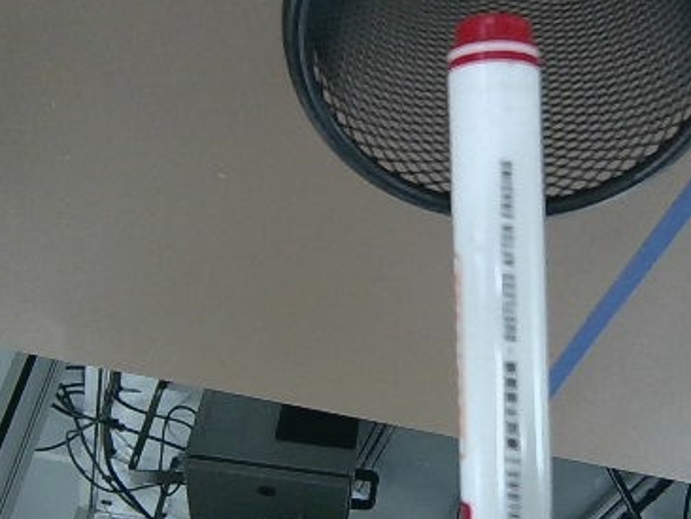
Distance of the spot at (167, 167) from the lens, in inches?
About 14.0 in from the camera.

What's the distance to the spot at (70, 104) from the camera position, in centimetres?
It's about 33.7 cm away.

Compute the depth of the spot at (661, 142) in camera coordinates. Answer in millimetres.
Around 186 mm.

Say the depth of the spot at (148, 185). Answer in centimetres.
Somewhere near 36.6 cm.

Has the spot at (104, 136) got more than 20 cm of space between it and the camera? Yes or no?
Yes

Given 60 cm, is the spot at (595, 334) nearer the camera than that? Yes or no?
Yes

